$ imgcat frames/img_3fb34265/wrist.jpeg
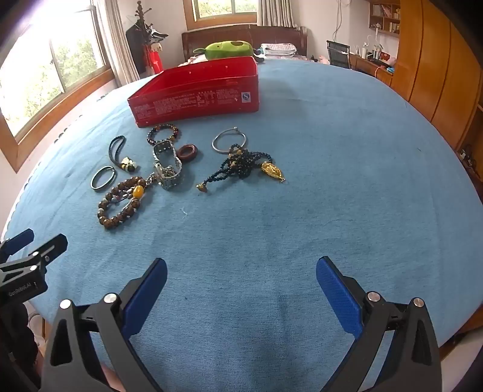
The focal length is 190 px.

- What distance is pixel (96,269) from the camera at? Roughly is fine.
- 15 centimeters
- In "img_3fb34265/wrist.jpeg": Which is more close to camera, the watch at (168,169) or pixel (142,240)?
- pixel (142,240)
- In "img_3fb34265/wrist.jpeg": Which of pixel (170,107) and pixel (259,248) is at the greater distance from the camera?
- pixel (170,107)
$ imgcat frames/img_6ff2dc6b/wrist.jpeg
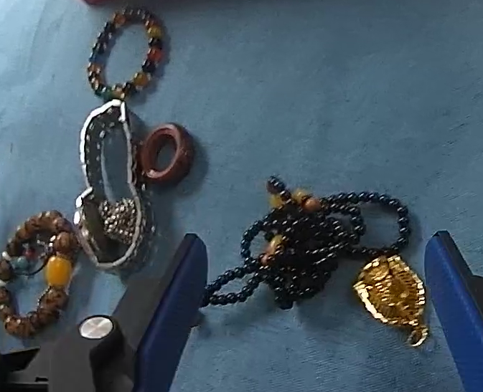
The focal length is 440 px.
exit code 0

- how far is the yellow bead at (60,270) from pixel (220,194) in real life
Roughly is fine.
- 9 centimeters
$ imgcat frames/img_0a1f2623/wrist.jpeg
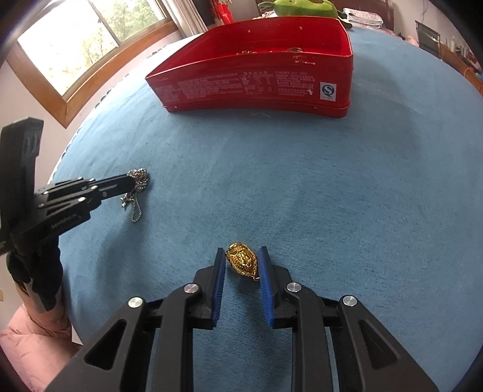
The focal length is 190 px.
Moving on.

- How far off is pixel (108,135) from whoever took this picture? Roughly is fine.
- 28 centimeters
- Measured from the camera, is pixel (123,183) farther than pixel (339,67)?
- yes
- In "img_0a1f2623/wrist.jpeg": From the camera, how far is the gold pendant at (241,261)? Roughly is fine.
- 12 centimeters
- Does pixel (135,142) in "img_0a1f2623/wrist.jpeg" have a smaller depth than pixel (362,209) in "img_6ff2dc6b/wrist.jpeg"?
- no
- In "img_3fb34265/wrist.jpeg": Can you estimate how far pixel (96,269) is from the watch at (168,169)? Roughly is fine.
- 15 centimeters
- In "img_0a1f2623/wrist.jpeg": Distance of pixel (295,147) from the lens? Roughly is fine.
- 15 centimeters
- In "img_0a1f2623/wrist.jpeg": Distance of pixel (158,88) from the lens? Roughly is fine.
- 19 centimeters
